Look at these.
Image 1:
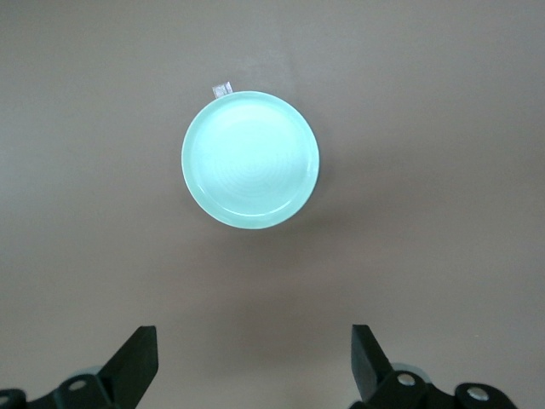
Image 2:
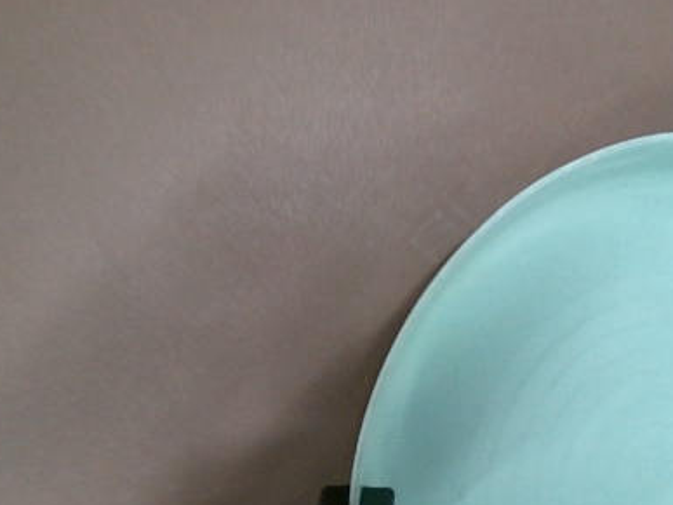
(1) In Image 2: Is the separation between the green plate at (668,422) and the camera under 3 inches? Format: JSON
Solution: {"answer": false}
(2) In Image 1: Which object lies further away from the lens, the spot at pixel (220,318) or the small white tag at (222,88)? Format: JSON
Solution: {"answer": "spot at pixel (220,318)"}
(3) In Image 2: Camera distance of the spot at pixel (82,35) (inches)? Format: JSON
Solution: {"answer_in": 7.2}
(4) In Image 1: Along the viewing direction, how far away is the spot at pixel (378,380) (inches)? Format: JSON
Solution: {"answer_in": 4.4}
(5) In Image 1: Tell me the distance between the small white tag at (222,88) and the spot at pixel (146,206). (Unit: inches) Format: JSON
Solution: {"answer_in": 7.9}
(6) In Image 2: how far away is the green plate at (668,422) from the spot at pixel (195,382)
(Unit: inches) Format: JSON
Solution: {"answer_in": 5.2}
